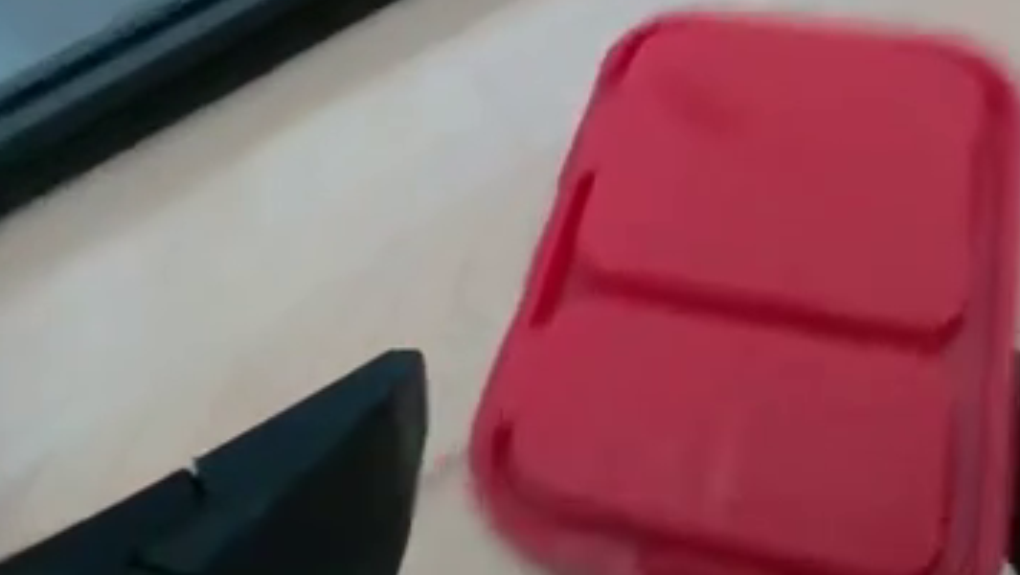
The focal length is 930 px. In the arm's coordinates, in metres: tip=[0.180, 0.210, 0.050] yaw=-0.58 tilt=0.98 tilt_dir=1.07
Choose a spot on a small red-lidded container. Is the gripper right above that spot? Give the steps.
Small red-lidded container: at (754, 311)
Going straight down, the gripper lands at: (688, 379)
Offset right in the picture ≈ 0.008 m
Offset up in the picture ≈ -0.004 m
Picture right, in the arm's axes = (cos(yaw), sin(yaw)) = (cos(-0.58), sin(-0.58)) = (0.836, -0.548)
Picture up, in the arm's axes = (-sin(yaw), cos(yaw)) = (0.548, 0.836)
Move = offset right × picture right + offset up × picture up = 0.008 × (0.836, -0.548) + (-0.004) × (0.548, 0.836) = (0.004, -0.008) m
Goal = tip + move = (0.180, 0.210) + (0.004, -0.008) = (0.184, 0.202) m
Distance to move = √(0.004² + (-0.008)²) = 0.009 m
Lined up (within 0.02 m)? 0.009 < 0.02, so yes
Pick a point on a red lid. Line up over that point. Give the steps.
Red lid: at (984, 352)
Going straight down, the gripper lands at: (688, 379)
Offset right in the picture ≈ 0.028 m
Offset up in the picture ≈ -0.009 m (measured in the arm's xy plane; from this camera angle, the point appears above the landing spot)
Picture right, in the arm's axes = (cos(yaw), sin(yaw)) = (cos(-0.58), sin(-0.58)) = (0.836, -0.548)
Picture up, in the arm's axes = (-sin(yaw), cos(yaw)) = (0.548, 0.836)
Move = offset right × picture right + offset up × picture up = 0.028 × (0.836, -0.548) + (-0.009) × (0.548, 0.836) = (0.018, -0.023) m
Goal = tip + move = (0.180, 0.210) + (0.018, -0.023) = (0.198, 0.187) m
Distance to move = √(0.018² + (-0.023)²) = 0.029 m
Lined up already (within 0.02 m)? 0.029 ≥ 0.02, so no
